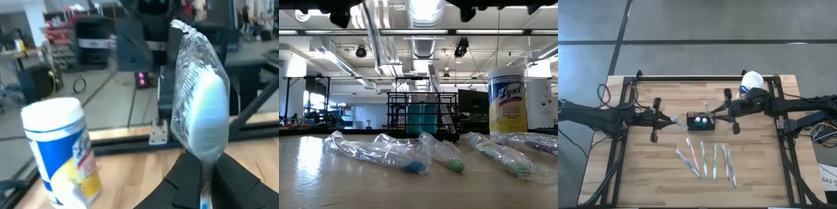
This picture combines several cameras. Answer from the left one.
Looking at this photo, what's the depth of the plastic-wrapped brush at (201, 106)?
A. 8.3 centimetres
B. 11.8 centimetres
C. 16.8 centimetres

A

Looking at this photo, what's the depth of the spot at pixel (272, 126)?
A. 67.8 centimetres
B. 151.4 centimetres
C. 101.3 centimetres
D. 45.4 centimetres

A

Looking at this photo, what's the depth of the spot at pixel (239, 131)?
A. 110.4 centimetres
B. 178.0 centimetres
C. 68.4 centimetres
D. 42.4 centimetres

C

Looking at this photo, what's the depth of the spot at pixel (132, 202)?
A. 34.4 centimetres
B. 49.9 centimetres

B

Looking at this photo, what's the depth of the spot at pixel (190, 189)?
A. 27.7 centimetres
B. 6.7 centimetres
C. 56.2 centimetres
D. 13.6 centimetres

B

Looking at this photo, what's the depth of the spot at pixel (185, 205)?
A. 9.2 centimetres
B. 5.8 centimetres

B

